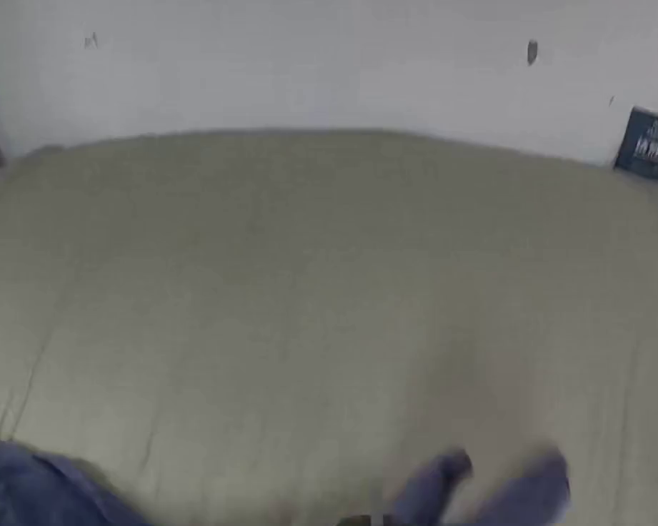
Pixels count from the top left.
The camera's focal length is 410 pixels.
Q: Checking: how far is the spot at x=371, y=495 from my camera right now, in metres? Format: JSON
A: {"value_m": 0.284}
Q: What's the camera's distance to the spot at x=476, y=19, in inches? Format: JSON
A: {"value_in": 24.8}
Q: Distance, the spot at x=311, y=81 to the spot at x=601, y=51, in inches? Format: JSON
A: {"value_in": 22.1}
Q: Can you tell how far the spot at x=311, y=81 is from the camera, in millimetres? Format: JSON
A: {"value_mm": 799}
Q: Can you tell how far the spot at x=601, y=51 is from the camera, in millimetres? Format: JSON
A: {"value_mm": 580}
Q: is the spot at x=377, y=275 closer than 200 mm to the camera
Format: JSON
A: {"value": false}
